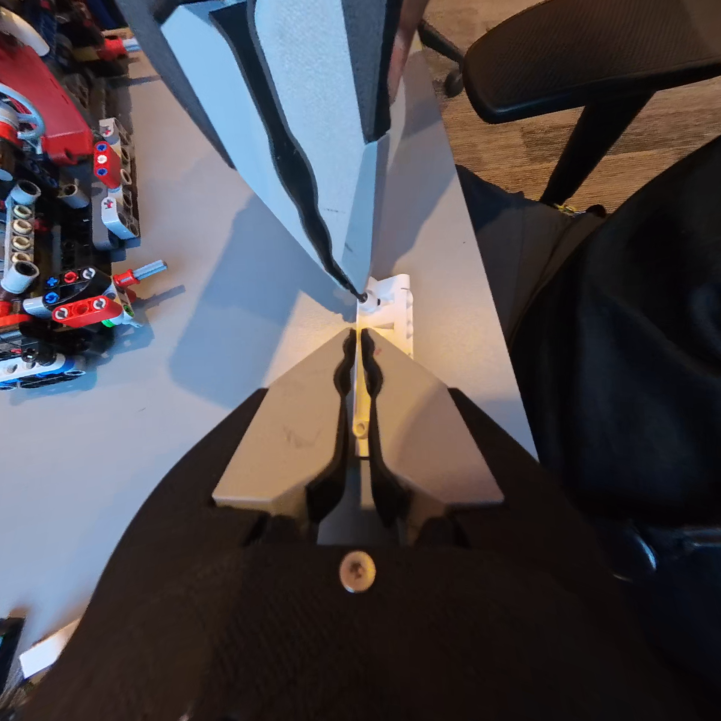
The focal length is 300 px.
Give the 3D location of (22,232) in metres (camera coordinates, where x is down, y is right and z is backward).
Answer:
(-0.055, -0.145, -0.130)

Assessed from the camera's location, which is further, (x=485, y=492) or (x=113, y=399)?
(x=113, y=399)

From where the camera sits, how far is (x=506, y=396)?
0.489 feet

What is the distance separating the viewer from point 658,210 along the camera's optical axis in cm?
16.6

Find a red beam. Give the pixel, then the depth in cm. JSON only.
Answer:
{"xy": [88, 311], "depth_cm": 12.9}

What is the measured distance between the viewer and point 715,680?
145mm

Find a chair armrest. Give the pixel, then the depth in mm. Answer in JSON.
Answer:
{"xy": [585, 58], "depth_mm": 225}

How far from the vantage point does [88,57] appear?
0.588 feet

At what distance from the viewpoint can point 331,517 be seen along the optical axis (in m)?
0.136

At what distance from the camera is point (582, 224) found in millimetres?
275

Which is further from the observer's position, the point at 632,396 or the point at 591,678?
the point at 632,396

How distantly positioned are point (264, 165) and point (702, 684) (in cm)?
31.6

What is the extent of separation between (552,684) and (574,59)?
13.83 inches

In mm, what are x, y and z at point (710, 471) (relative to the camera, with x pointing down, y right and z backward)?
(46, 144, -125)

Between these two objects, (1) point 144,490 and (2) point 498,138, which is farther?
(2) point 498,138

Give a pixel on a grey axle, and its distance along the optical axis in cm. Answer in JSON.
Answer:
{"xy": [144, 271], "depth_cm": 14.5}

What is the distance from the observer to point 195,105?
0.340 feet

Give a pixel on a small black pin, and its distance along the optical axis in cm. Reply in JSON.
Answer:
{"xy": [363, 298], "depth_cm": 15.3}

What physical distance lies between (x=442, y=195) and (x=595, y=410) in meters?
0.147

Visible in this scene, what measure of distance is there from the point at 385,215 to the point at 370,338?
91 millimetres

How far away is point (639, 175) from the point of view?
99.8 centimetres
